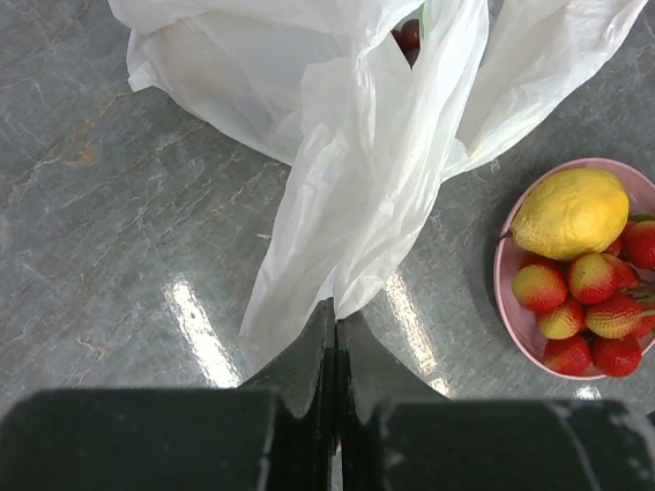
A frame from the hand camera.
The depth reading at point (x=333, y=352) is 10.2cm.
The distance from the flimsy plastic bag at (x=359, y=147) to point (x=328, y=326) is 6.1cm.
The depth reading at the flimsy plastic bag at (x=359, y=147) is 14.7cm.
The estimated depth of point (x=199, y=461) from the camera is 3.1cm.
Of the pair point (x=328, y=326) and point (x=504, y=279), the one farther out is point (x=504, y=279).
